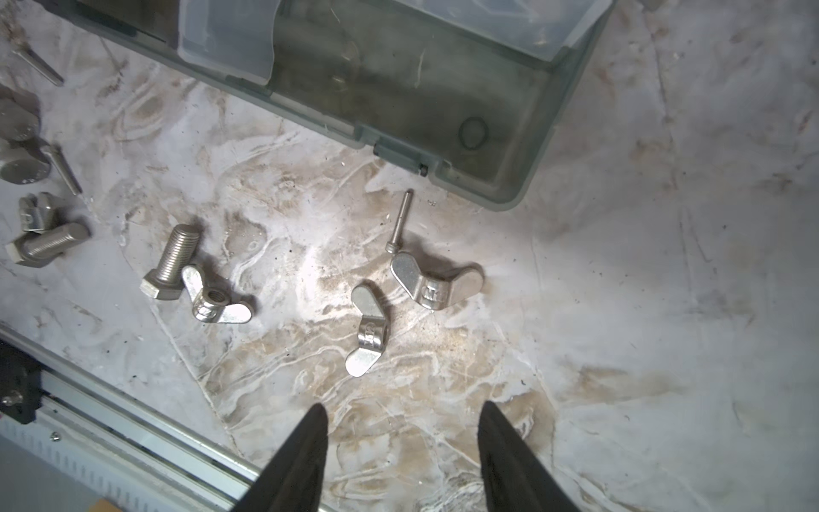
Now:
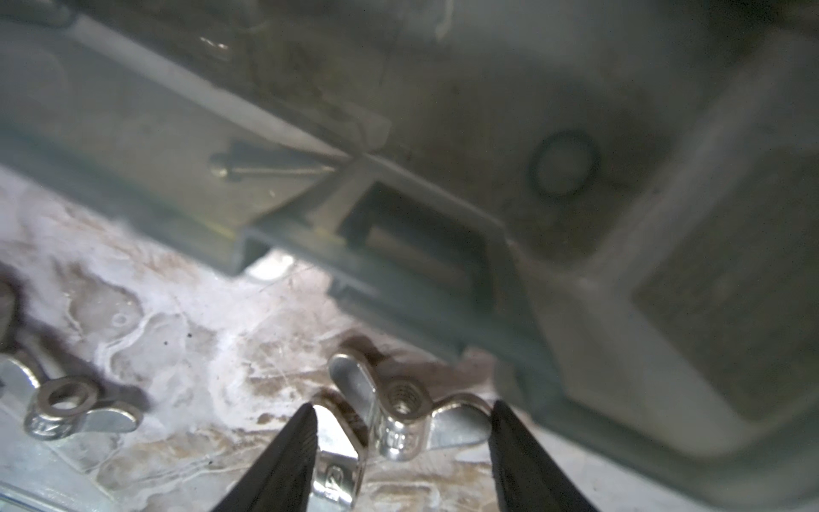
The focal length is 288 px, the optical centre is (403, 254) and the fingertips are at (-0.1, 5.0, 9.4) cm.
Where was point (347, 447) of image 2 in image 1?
[379, 314]
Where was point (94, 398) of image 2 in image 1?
[227, 301]
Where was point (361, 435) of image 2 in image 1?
[388, 312]
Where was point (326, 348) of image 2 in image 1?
[367, 250]
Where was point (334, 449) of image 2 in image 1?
[370, 313]
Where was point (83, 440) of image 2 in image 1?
[206, 347]
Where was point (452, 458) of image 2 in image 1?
[443, 326]
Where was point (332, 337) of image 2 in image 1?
[370, 241]
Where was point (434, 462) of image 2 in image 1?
[432, 332]
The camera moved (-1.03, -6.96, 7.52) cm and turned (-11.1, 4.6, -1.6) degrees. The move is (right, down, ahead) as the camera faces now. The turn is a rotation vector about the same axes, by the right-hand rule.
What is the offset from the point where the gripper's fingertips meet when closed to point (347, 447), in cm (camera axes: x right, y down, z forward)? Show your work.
Match in image 1: (379, 314)
Lens distortion: small
Without the rotation = (379, 314) rotated by (11.1, -4.6, 1.6) degrees = (355, 257)
Shift in y = 257 − 447 = -190 px
Pixels from centre = 257 − 254 = 3 px
Depth = (focal length × move down − pixels from centre × move ahead) / shift = (288 × (-6.96) − 3 × 7.52) / (-190) = (-2004.48 − 22.56) / (-190) = -2027.04 / (-190) = 10.7 cm
Right of the camera ≈ -2.1 cm
Down from the camera ≈ 6.8 cm
Offset = (right, down, depth) − fingertips = (-2.1, 6.8, 10.7) − (-0.1, 5.0, 9.4) = (-2.0, 1.8, 1.3) cm
Is that point where the fingertips would close? no
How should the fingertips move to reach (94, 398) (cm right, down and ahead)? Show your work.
Match in image 1: (227, 301)
Lens distortion: small
Without the rotation = (227, 301) rotated by (11.1, -4.6, 1.6) degrees = (195, 240)
Shift in y = 240 − 398 = -158 px
Pixels from centre = 240 − 254 = -14 px
Depth = (focal length × move down − pixels from centre × move ahead) / shift = (288 × (-6.96) − (-14) × 7.52) / (-158) = (-2004.48 − (-105.28)) / (-158) = -1899.2 / (-158) = 12.0 cm
Right of the camera ≈ -13.0 cm
Down from the camera ≈ 5.6 cm
Offset = (right, down, depth) − fingertips = (-13.0, 5.6, 12.0) − (-0.1, 5.0, 9.4) = (-12.9, 0.6, 2.6) cm
Is that point where the fingertips would close? no
